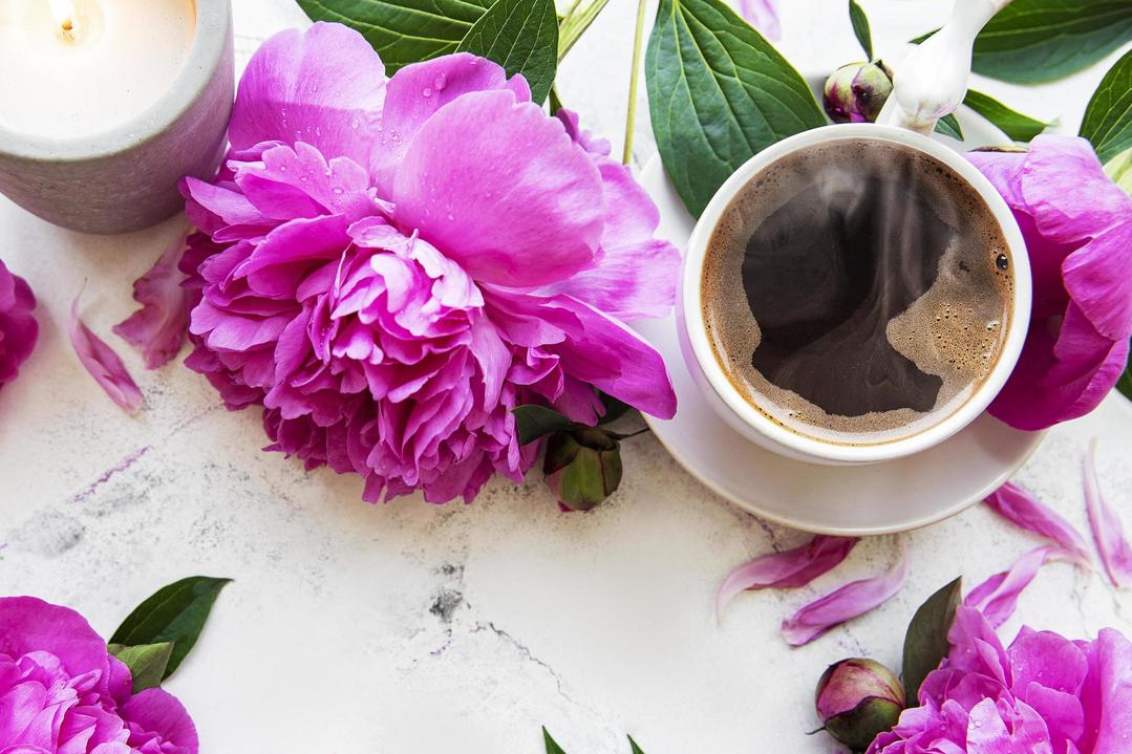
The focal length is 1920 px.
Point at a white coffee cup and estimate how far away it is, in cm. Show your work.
Pixel: (781, 432)
Edges: (695, 378), (1016, 225)
Apparent size = √((1016 - 695)² + (378 - 225)²) = 356 px
True size ≈ 9.2 cm
Distance from the camera = focal length × true size / apparent size = 1920 × 9.2 / 356 = 49.6 cm
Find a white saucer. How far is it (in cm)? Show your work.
Pixel: (821, 483)
Edges: (640, 331), (962, 510)
Apparent size = √((962 - 640)² + (510 - 331)²) = 368 px
True size ≈ 10.2 cm
Distance from the camera = focal length × true size / apparent size = 1920 × 10.2 / 368 = 53.2 cm
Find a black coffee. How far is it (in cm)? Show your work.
Pixel: (857, 292)
Edges: (702, 286), (1009, 295)
Apparent size = √((1009 - 702)² + (295 - 286)²) = 307 px
True size ≈ 8.2 cm
Distance from the camera = focal length × true size / apparent size = 1920 × 8.2 / 307 = 51.3 cm
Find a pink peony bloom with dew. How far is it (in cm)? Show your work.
Pixel: (413, 267)
Edges: (186, 186), (663, 366)
Apparent size = √((663 - 186)² + (366 - 186)²) = 510 px
True size ≈ 12.8 cm
Distance from the camera = focal length × true size / apparent size = 1920 × 12.8 / 510 = 48.2 cm
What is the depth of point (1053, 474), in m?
0.57
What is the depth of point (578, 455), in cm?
53.9
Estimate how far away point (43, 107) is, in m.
0.50
